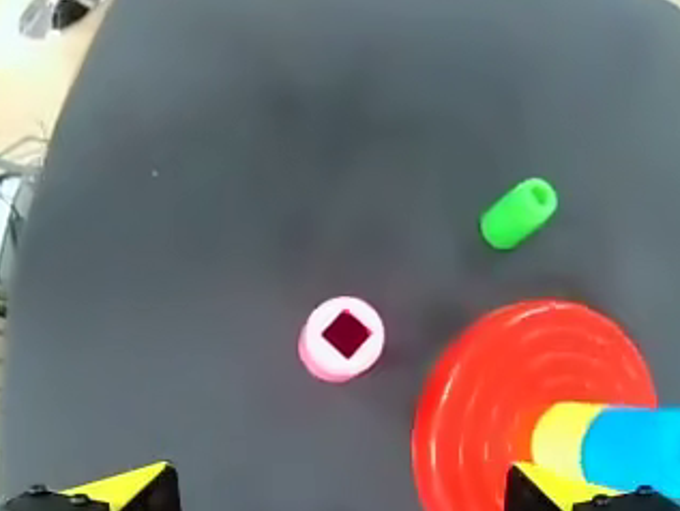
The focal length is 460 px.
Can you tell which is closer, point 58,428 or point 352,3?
point 58,428

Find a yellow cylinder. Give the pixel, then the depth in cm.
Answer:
[563,439], 19.3 cm

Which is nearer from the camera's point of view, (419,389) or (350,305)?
(350,305)

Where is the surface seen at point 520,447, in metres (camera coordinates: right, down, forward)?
(0.097, 0.101, 0.213)

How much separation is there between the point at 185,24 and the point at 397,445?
331 millimetres

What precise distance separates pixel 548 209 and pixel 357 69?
16.5 centimetres

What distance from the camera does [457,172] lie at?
0.938 ft

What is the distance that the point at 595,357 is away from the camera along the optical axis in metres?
0.235

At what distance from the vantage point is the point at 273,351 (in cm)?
24.1

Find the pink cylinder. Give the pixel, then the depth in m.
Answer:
[340, 338], 0.196 m

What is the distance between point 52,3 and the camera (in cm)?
120.8

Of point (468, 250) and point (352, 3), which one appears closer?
point (468, 250)

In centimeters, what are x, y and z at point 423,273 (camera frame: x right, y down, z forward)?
(4.9, 1.0, 26.3)

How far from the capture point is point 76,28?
3.996 ft

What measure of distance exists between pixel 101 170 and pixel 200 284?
0.107m

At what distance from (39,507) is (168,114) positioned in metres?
0.267

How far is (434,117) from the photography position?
0.977ft

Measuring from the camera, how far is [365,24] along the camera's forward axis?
31.9 centimetres

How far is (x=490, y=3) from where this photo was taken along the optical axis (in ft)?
1.133
